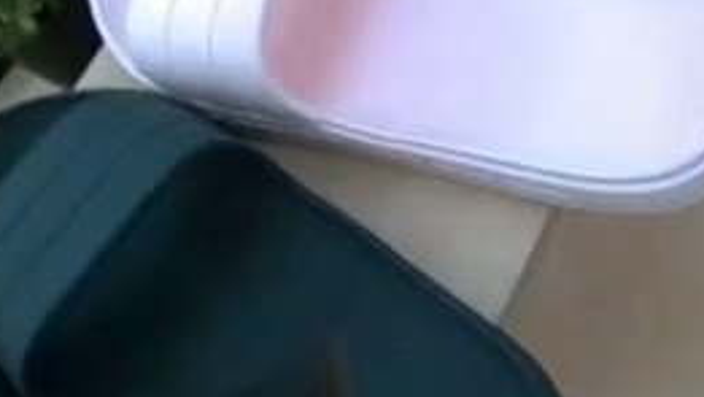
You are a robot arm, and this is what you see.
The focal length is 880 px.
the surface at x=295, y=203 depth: 22.2 cm
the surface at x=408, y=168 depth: 22.2 cm
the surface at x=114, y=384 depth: 21.6 cm
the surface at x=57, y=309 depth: 21.1 cm
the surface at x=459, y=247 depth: 21.1 cm
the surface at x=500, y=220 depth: 20.9 cm
